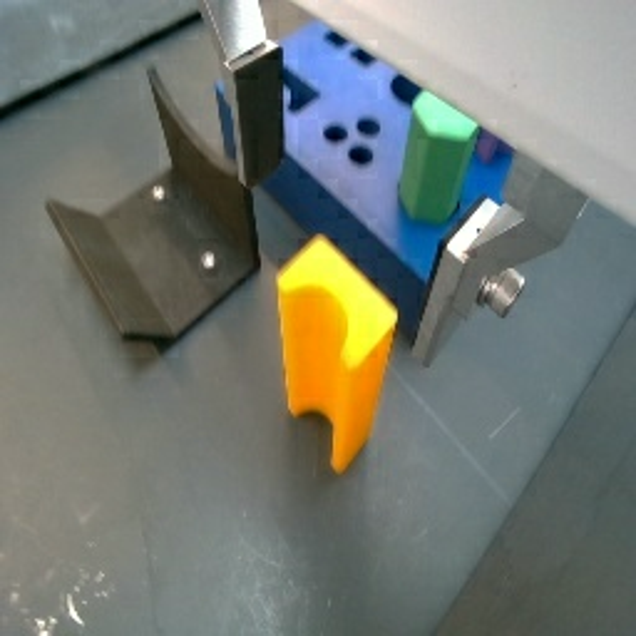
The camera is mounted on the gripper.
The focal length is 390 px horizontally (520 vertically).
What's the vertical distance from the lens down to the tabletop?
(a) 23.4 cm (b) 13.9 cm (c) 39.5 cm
a
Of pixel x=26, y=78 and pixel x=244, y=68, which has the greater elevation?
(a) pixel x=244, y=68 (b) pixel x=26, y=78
a
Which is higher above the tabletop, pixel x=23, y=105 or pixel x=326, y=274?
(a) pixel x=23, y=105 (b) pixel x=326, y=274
b
